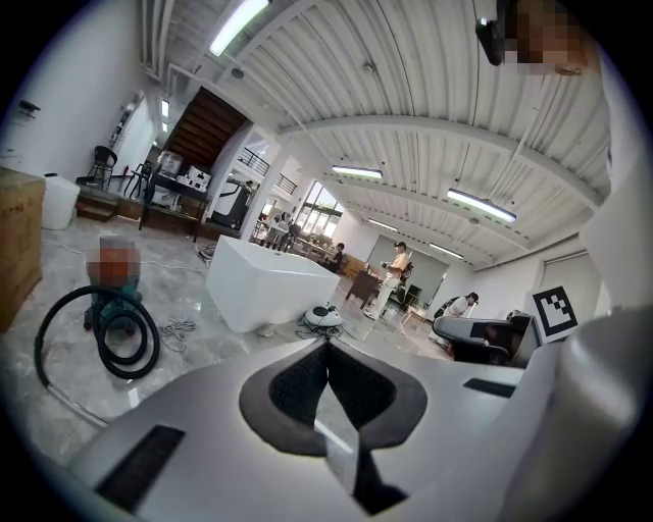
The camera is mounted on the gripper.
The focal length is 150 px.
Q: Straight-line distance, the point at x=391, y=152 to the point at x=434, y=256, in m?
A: roughly 4.174 m
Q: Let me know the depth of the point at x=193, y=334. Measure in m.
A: roughly 0.807 m
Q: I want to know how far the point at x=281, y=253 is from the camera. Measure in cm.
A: roughly 192.2 cm
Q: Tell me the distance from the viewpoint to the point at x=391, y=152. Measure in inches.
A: roughly 87.3 in
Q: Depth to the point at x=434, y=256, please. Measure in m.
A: roughly 4.865 m
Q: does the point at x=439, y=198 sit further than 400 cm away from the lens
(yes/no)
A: no
